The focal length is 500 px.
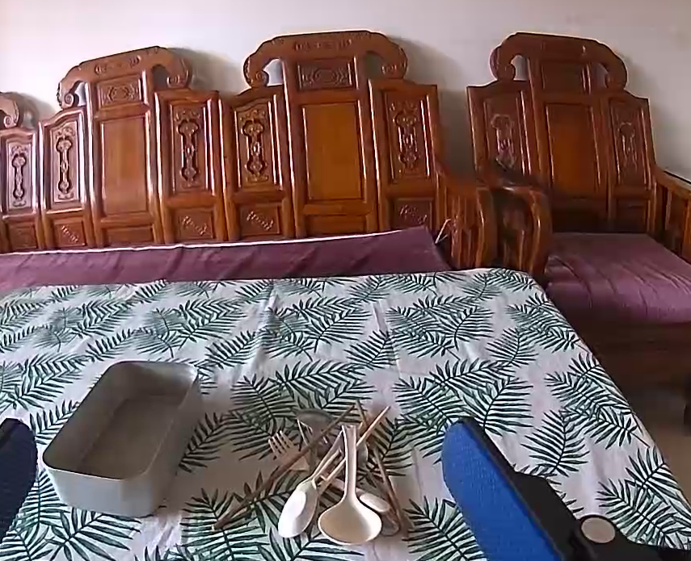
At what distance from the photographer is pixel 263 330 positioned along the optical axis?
0.77 meters

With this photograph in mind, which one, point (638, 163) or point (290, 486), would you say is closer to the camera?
point (290, 486)

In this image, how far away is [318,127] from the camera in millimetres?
1519

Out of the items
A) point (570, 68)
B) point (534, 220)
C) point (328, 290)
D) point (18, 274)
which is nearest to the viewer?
point (328, 290)

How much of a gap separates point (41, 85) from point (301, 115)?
1.00 metres

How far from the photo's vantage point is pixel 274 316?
80.8cm

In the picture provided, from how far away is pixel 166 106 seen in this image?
150.9cm

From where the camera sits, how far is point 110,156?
153.9 cm

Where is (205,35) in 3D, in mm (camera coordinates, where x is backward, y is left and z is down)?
(-1476, 433, -825)

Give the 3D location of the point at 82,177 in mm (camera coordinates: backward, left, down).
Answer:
(-1552, 910, -371)

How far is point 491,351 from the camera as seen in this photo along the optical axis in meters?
0.69

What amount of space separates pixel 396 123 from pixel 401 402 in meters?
1.12

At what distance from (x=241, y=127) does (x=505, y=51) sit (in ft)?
2.99

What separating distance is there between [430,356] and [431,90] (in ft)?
3.52

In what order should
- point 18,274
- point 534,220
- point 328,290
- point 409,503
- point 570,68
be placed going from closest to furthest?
point 409,503 → point 328,290 → point 534,220 → point 18,274 → point 570,68

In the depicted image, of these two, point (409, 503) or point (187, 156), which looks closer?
point (409, 503)

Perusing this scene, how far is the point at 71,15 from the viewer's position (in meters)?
1.42

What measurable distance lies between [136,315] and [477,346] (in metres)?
0.57

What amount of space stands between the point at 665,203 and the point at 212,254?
151.7cm

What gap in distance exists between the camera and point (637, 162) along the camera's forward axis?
4.897ft

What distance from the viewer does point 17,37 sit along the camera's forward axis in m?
1.43

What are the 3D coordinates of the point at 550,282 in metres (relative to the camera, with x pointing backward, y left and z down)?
(-1.091, -0.481, 0.003)
